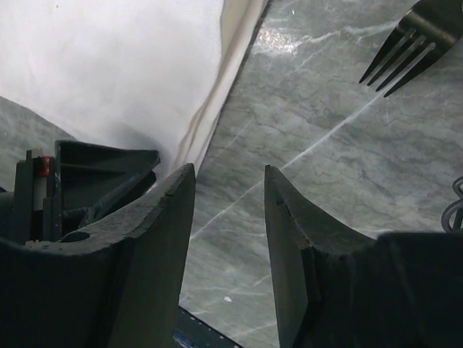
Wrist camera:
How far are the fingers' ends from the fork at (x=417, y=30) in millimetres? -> 116 mm
